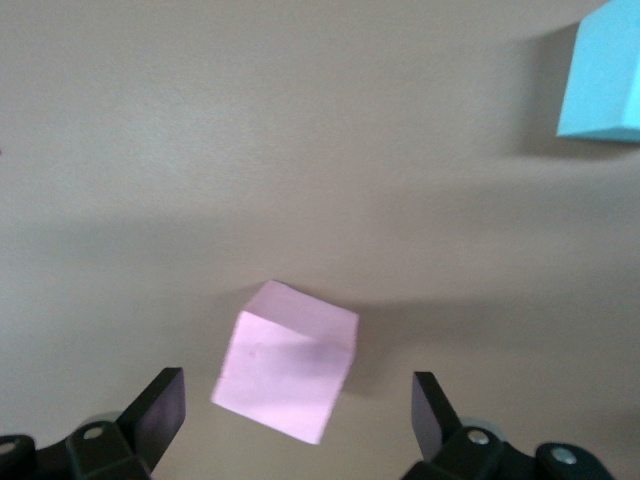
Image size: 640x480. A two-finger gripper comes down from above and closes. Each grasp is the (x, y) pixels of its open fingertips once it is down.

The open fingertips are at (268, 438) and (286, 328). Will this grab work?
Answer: No

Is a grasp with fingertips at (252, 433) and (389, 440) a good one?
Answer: No

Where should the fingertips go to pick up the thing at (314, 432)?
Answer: [[226, 328], [355, 380]]

